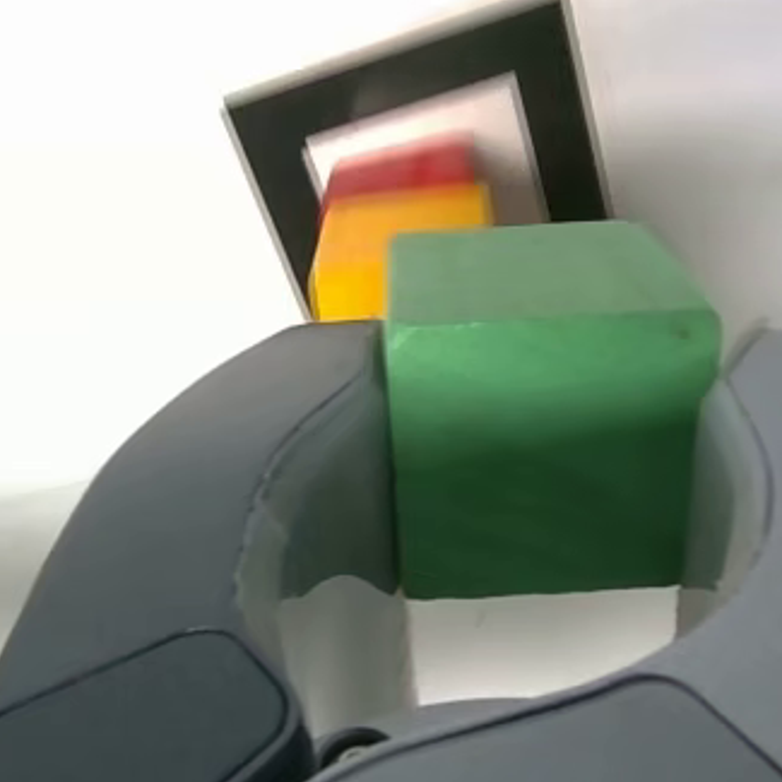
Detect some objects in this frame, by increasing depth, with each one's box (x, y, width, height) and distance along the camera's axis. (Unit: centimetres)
- orange cube: [310, 183, 181, 137]; 20.3 cm
- red cube: [322, 137, 157, 68]; 25.8 cm

